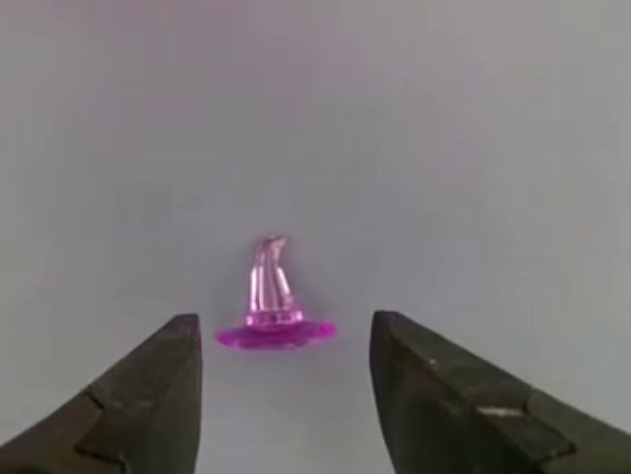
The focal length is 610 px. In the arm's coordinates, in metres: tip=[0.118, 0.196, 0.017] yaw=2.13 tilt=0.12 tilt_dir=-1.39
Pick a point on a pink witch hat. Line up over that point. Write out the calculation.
Pink witch hat: at (271, 301)
Spot straight below the gripper: (287, 310)
Error right in the image: about -0.003 m
Error up in the image: about 0.001 m
Image right, in the arm's axes = (cos(yaw), sin(yaw)) = (cos(2.13), sin(2.13)) = (-0.531, 0.848)
Image up, in the arm's axes = (-sin(yaw), cos(yaw)) = (-0.848, -0.531)
Move = error right * image right + error up * image up = -0.003 * (-0.531, 0.848) + 0.001 * (-0.848, -0.531) = (0.001, -0.003) m
New position = tip + move = (0.118, 0.196) + (0.001, -0.003) = (0.119, 0.193) m
Distance to move = sqrt(0.001^2 + (-0.003)^2) = 0.003 m
Lined up before the move (within 0.02 m)? 0.003 < 0.02, so yes
